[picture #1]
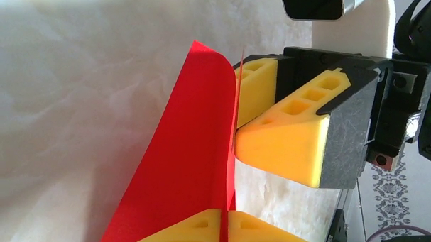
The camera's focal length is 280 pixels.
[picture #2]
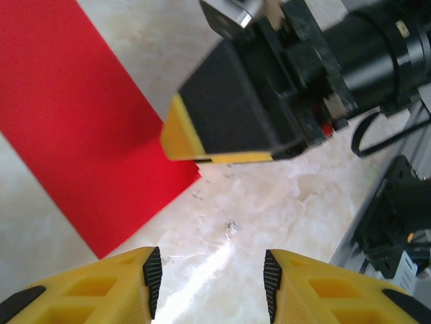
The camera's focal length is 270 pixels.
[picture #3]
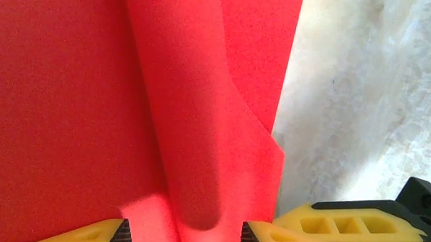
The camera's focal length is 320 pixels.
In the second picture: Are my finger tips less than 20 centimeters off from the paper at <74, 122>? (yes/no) yes
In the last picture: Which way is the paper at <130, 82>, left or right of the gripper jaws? left
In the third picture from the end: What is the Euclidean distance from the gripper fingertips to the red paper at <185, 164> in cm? 5.0 centimeters
